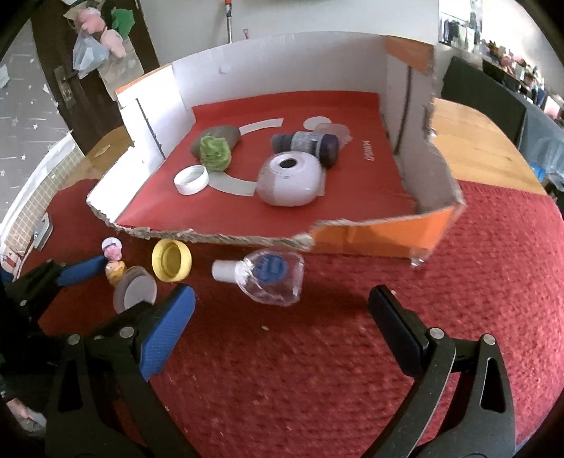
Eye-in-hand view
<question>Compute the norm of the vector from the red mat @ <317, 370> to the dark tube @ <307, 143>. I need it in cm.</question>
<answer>16.1 cm.</answer>
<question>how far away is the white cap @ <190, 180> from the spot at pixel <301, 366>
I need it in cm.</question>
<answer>17.5 cm.</answer>
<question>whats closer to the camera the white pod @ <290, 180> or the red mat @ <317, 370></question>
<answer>The red mat.</answer>
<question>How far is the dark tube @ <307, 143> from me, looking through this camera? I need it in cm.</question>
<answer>16.8 cm.</answer>
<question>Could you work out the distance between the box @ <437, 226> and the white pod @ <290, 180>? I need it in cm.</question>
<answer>9.3 cm.</answer>
